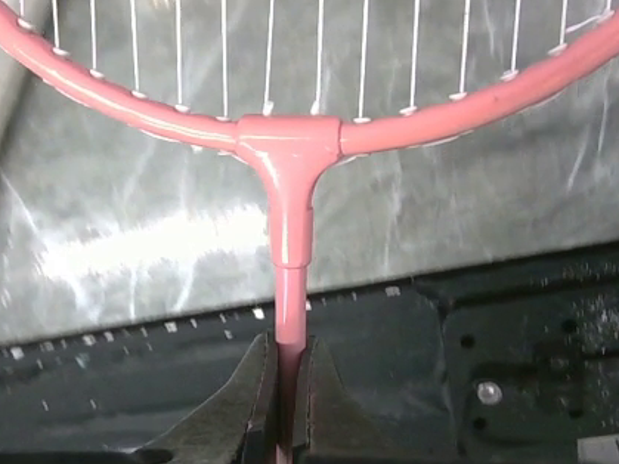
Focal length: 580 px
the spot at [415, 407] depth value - 253 mm
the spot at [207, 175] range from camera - 239 mm
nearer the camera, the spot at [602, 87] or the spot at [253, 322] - The spot at [602, 87]
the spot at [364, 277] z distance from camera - 243 mm
